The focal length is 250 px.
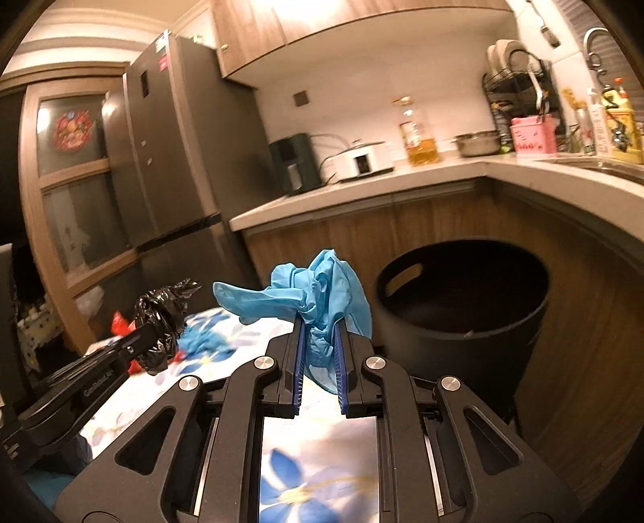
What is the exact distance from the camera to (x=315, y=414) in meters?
0.216

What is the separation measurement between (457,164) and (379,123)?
667 mm

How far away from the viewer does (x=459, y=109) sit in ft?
3.211

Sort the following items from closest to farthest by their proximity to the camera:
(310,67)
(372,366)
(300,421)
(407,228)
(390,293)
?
(372,366) < (300,421) < (390,293) < (407,228) < (310,67)

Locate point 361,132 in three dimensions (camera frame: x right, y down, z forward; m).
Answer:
(0.228, -0.669, 1.194)

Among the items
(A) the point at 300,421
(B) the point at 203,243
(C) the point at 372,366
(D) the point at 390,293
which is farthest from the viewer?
(B) the point at 203,243

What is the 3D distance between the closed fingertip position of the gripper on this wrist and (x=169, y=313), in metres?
0.138

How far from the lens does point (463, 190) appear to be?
68.5 centimetres

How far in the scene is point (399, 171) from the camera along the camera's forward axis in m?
0.878

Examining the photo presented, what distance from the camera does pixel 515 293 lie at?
0.868 feet

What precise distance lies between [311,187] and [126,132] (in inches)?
40.08

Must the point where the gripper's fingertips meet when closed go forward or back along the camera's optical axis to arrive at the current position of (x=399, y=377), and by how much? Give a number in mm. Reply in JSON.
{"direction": "back", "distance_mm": 62}

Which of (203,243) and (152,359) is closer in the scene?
(152,359)

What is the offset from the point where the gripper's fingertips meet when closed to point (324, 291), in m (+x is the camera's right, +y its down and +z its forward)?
(0.001, -0.020, -0.014)

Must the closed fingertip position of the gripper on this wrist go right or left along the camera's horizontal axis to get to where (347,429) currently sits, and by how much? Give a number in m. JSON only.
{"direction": "right", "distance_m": 0.026}

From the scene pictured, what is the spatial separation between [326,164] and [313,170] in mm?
133

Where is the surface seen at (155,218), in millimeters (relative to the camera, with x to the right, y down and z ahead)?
(-760, -175, 947)

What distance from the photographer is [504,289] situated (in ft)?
0.943

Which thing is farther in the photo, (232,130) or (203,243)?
(232,130)

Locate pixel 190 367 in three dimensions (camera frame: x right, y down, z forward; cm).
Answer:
(-20.4, 17.6, 32.3)

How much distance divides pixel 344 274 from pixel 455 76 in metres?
1.455

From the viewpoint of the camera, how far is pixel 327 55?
39.63 inches

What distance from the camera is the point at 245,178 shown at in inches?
43.33

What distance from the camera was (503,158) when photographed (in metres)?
0.599

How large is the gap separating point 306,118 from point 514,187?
1142 mm

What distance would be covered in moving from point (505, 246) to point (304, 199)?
2.226 feet
